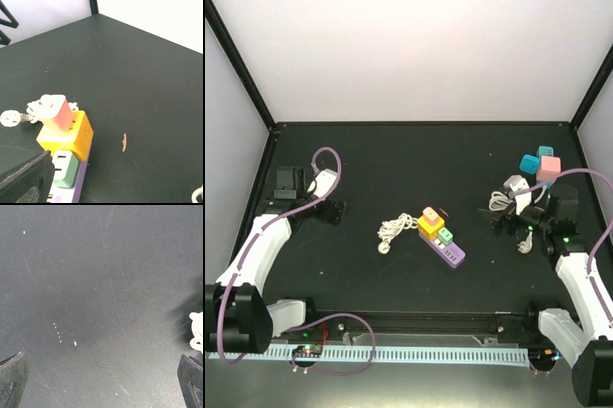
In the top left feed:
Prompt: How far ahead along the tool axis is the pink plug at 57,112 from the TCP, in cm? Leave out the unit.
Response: 11.4

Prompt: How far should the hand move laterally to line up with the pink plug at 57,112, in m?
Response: left 0.093

